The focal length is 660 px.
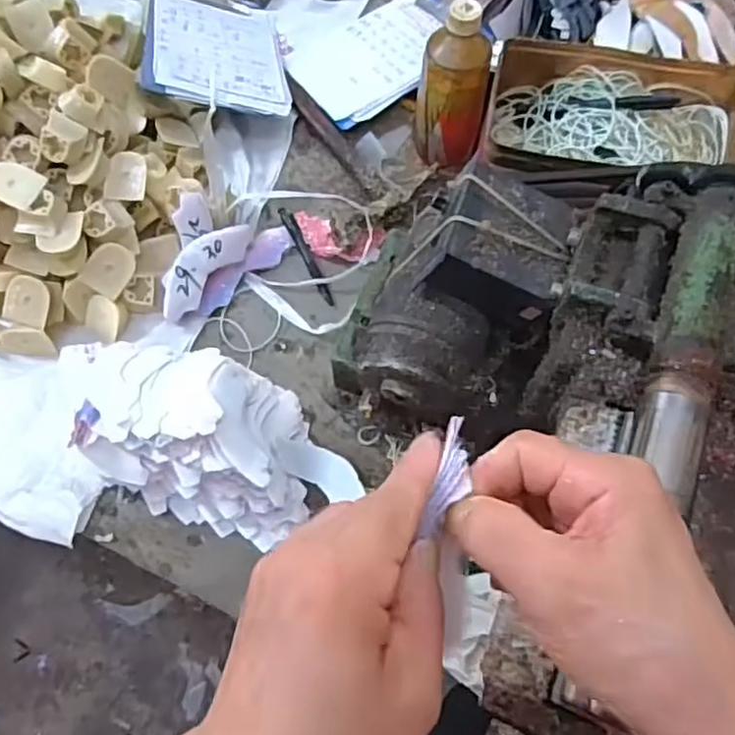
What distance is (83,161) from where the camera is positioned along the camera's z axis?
625mm

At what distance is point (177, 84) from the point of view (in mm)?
670

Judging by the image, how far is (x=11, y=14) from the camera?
64.0 cm

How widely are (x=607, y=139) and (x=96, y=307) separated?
518 mm

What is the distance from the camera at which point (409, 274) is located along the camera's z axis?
1.652 feet

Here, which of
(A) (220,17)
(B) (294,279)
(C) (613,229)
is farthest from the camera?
(A) (220,17)

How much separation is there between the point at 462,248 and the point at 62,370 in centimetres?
41.3

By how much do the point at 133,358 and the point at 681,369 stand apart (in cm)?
45.2

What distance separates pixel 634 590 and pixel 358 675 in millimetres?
89

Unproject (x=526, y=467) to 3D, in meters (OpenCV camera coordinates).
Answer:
(0.060, 0.037, 0.255)

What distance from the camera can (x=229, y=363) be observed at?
0.596 metres

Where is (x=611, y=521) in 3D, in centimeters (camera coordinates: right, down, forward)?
(8.1, 5.0, 22.8)

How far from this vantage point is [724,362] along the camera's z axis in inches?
15.09

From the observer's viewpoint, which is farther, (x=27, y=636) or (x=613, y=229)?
(x=27, y=636)

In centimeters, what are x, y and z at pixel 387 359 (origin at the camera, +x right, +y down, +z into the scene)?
(1.4, -0.7, 48.1)

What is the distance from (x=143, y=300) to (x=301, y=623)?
19.90 inches

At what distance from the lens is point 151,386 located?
57.0 cm

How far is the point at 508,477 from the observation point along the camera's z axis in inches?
10.18

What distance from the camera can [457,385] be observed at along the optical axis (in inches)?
19.52

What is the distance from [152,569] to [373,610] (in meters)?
0.426

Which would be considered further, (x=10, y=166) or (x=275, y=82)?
(x=275, y=82)

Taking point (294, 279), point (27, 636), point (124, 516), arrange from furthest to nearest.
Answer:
point (27, 636) → point (294, 279) → point (124, 516)

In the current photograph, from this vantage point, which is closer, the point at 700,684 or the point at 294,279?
the point at 700,684
